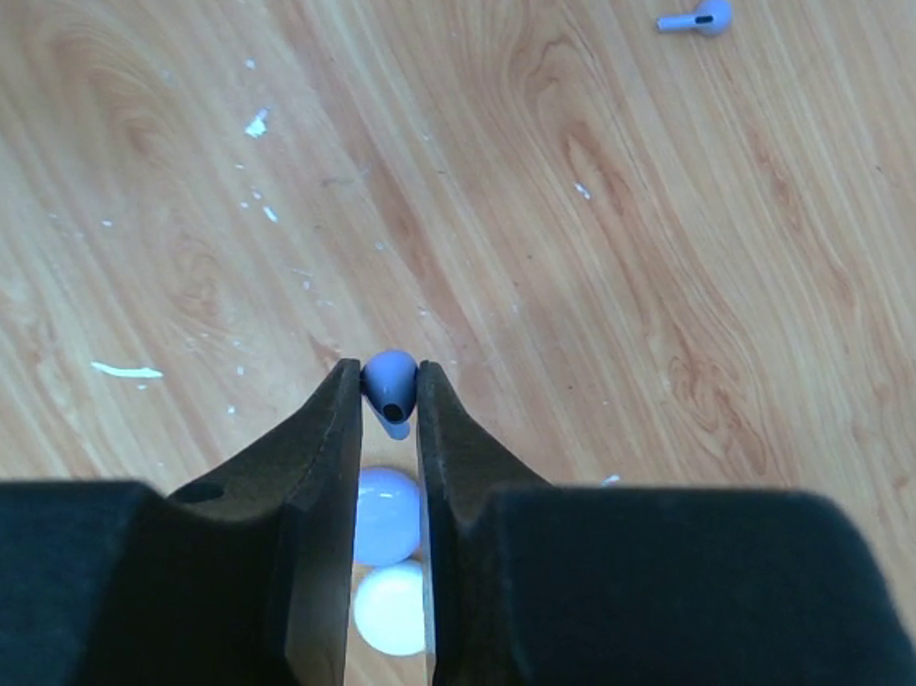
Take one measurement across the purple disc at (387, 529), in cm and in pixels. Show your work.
Physical size ≈ 4.7 cm
Endpoints: (387, 469), (387, 564)
Apparent size = 564 - 469 = 95 px
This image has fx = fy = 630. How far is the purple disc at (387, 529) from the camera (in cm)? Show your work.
Distance from the camera = focal length * physical size / apparent size = 630 * 4.7 / 95 = 31.2 cm
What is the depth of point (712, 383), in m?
0.323
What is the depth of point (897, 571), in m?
0.342
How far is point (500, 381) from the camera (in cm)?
31.9
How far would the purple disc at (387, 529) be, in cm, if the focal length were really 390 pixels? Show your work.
Distance from the camera = focal length * physical size / apparent size = 390 * 4.7 / 95 = 19.3 cm
